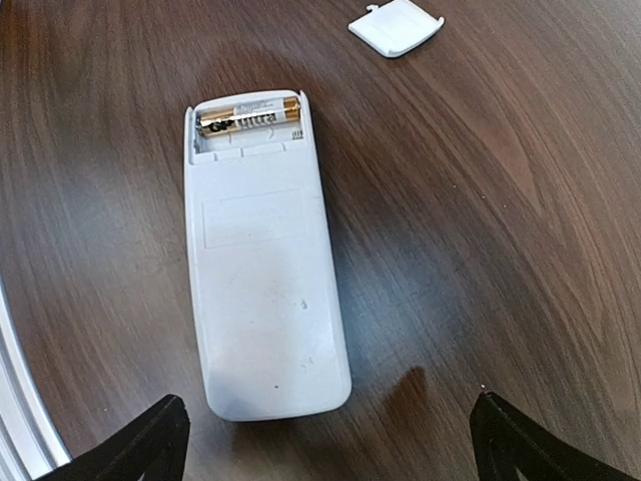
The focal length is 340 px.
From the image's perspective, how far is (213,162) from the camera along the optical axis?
0.126 m

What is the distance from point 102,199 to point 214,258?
7.4 centimetres

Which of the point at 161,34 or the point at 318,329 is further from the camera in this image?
the point at 161,34

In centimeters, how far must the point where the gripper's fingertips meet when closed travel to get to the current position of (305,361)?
2.5

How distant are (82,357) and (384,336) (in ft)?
0.450

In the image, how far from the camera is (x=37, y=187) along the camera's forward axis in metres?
0.136

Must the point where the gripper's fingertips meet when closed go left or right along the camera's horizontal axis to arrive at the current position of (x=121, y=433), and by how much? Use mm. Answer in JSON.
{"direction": "left", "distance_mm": 52}

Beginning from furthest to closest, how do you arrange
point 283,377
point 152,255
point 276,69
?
point 276,69 > point 152,255 > point 283,377

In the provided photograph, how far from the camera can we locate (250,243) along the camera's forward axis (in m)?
0.120

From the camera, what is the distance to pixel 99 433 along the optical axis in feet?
0.379

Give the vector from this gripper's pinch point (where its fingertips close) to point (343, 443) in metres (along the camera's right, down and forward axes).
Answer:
(0.006, 0.031, 0.032)

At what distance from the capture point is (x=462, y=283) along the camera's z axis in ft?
0.461

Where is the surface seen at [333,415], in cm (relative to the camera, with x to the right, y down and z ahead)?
(0.3, 7.2, 12.6)

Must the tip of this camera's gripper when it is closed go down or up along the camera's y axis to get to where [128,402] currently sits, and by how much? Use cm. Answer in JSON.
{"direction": "down", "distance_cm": 1.8}

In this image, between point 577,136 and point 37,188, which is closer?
point 37,188

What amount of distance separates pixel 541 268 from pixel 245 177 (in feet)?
0.469

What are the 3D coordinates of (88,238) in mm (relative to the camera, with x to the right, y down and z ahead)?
(-111, 0, 133)

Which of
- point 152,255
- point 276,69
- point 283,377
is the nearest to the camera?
point 283,377

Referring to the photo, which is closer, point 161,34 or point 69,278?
point 69,278

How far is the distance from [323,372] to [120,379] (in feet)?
0.299

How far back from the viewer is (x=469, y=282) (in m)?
0.141

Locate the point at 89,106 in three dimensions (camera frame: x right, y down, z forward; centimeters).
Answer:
(-13.0, -7.3, 14.7)

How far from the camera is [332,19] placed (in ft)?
0.542

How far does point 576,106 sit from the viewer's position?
168mm

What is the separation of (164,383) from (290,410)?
58 mm

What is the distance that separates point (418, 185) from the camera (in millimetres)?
148

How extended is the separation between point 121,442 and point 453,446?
0.132m
